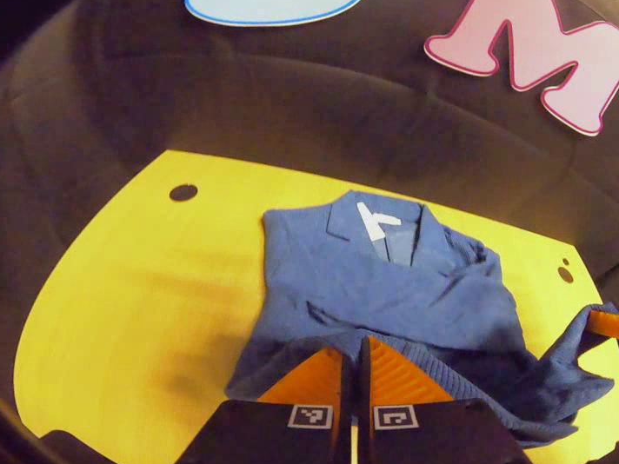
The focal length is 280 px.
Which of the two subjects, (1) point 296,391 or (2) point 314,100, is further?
(2) point 314,100

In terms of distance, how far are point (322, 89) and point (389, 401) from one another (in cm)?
45.1

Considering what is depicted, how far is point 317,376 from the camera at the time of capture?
0.327 feet

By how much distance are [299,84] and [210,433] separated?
1.534ft

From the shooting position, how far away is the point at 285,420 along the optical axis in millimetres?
64

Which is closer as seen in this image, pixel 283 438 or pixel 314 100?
pixel 283 438

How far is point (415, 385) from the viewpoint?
0.282 feet

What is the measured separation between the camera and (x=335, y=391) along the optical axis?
3.39 inches

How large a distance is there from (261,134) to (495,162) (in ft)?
1.440

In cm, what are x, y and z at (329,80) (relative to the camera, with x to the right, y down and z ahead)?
(2.1, -26.7, 37.2)

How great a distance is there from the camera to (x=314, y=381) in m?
0.096

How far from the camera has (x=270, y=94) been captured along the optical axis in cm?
40.9

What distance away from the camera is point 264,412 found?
0.228 feet

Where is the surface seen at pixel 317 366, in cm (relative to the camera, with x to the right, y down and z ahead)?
(0.2, 6.7, 10.9)

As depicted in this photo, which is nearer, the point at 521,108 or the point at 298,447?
the point at 298,447

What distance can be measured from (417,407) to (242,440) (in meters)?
0.054

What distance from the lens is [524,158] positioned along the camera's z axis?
38.3 cm
